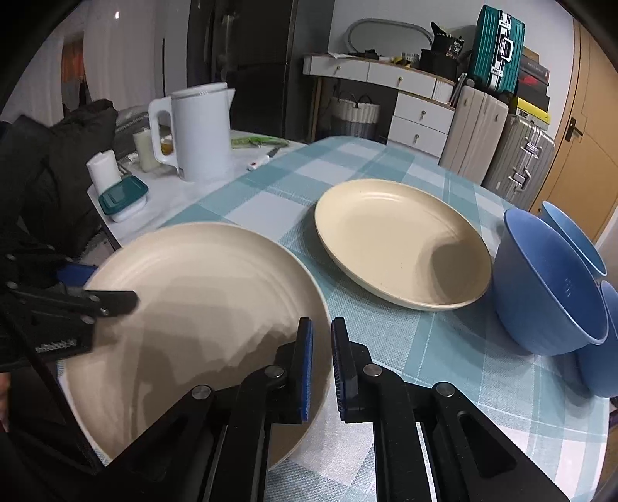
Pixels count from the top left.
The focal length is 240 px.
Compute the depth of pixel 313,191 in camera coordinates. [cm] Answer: 30.8
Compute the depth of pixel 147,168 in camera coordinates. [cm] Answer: 51.2
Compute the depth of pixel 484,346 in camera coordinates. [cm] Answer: 17.0
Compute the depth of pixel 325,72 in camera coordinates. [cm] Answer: 113.7
